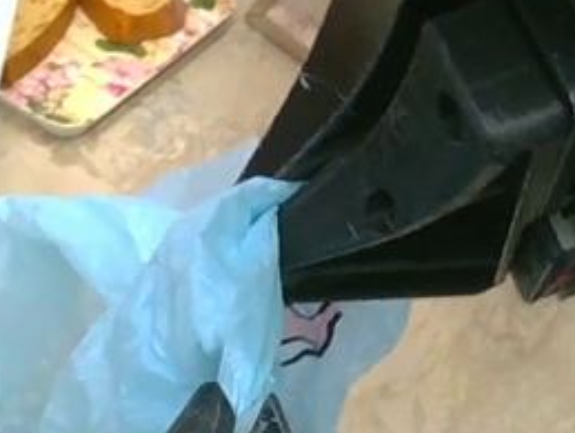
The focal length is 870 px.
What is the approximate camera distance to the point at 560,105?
4.77 inches

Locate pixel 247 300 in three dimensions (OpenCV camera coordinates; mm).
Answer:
(-7, 16, 160)

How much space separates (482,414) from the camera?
0.50 meters

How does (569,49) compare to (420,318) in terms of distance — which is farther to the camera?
(420,318)

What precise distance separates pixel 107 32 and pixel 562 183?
0.53 m

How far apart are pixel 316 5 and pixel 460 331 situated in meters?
0.27

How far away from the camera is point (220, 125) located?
23.91 inches

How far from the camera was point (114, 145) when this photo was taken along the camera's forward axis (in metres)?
0.57

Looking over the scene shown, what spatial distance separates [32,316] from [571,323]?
0.41m

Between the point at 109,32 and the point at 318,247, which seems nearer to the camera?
the point at 318,247

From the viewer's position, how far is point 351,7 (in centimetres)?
15.4

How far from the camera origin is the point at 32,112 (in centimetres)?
55.4

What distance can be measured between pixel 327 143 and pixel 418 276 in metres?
0.04

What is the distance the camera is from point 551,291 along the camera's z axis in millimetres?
195

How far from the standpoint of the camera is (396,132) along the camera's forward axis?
0.490 ft

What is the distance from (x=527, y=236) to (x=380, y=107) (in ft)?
0.14

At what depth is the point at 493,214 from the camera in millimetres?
173

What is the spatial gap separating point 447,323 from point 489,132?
431 mm

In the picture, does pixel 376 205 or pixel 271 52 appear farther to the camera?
pixel 271 52

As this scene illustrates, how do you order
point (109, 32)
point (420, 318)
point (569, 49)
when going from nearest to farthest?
point (569, 49)
point (420, 318)
point (109, 32)

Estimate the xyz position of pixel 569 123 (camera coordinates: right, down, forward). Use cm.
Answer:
(3.9, -1.3, 12.1)

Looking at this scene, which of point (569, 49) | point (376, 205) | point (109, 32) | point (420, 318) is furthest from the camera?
point (109, 32)

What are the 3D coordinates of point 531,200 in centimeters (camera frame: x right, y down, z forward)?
(4.2, -0.3, 14.9)
